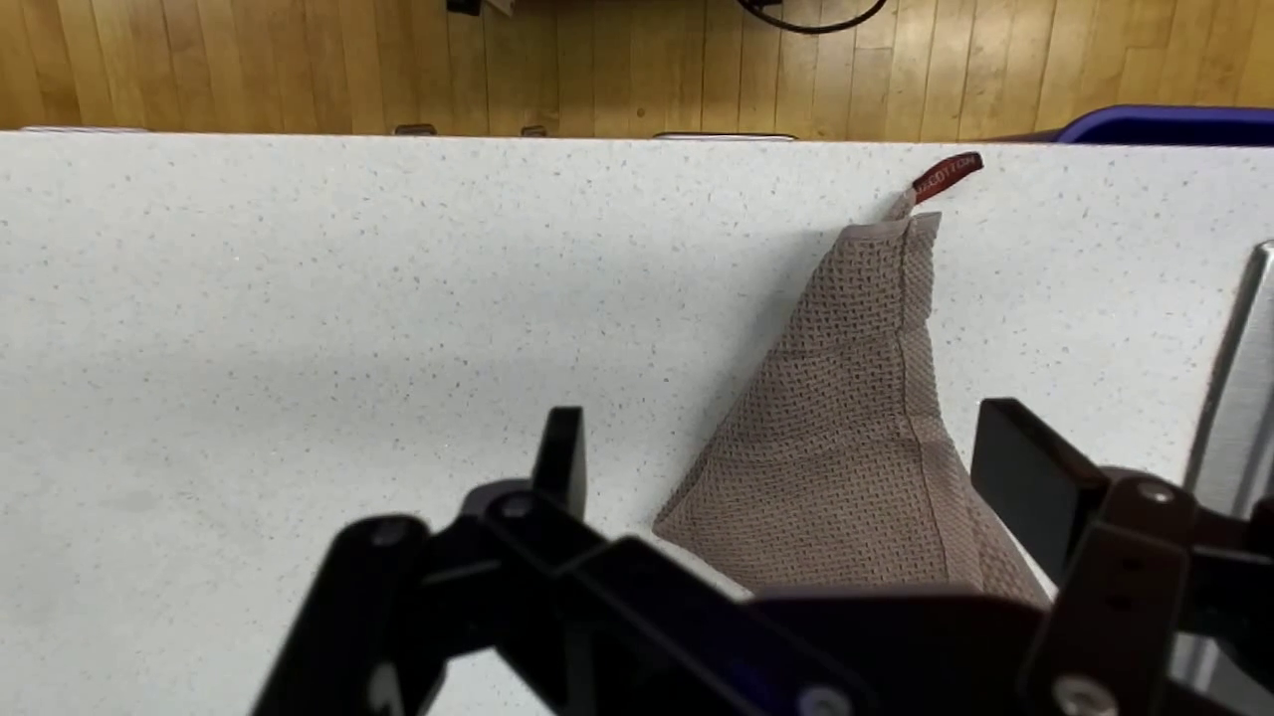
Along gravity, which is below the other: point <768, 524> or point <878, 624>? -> Point <768, 524>.
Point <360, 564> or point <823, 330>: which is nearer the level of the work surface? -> Point <823, 330>.
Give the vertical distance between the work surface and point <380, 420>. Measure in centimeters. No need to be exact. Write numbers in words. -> Zero centimetres.
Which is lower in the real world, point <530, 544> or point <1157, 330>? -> Point <1157, 330>.
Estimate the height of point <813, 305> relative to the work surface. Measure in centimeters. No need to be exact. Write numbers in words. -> Four centimetres.
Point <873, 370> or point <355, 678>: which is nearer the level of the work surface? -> Point <873, 370>.
